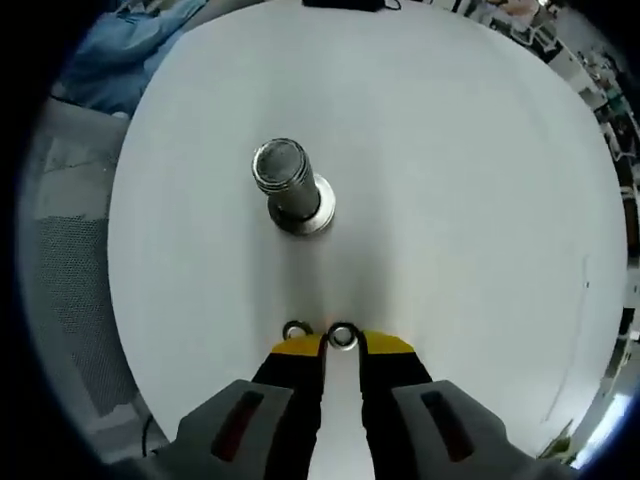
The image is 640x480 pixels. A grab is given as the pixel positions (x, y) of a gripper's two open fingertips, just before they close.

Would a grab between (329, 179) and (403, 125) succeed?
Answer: No

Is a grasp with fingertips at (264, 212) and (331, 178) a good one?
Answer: Yes

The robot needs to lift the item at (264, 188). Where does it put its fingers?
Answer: [[255, 230], [339, 159]]

